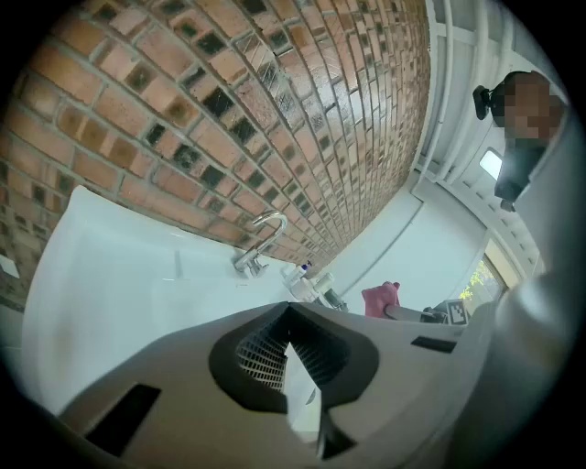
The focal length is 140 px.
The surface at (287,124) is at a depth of 11.7 inches.
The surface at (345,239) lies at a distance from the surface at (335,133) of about 45.1 inches.
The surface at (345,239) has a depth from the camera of 54.1 inches.
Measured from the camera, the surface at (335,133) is 15.4 inches away.
